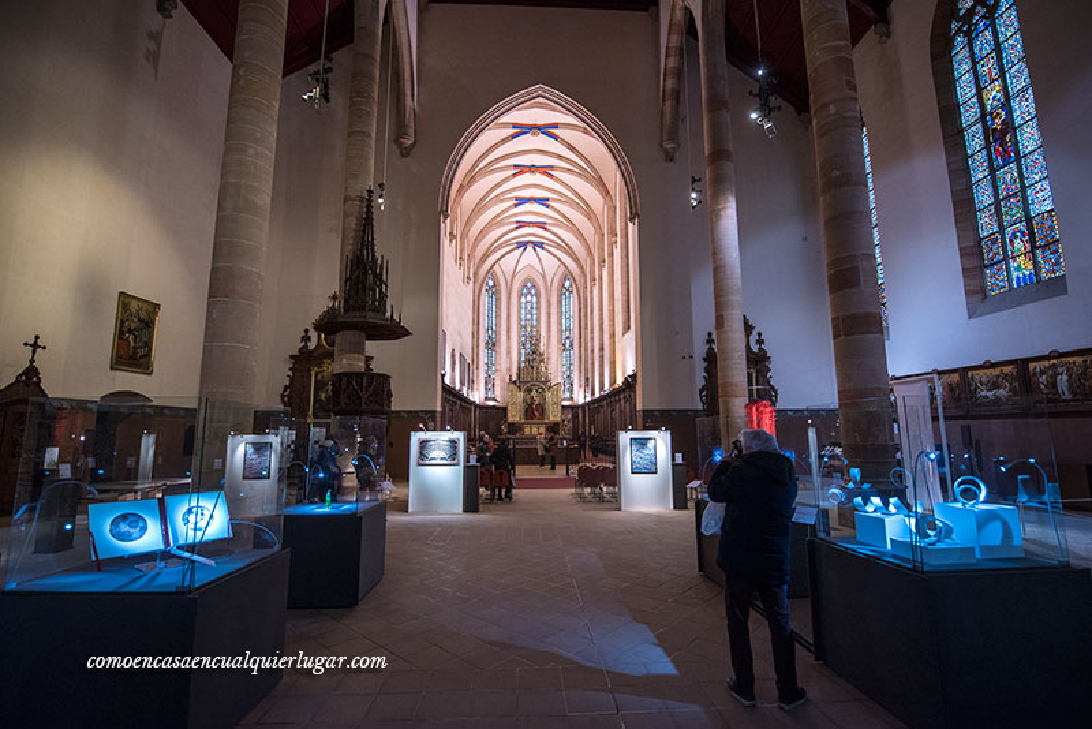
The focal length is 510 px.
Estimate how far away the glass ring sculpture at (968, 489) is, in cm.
254.1
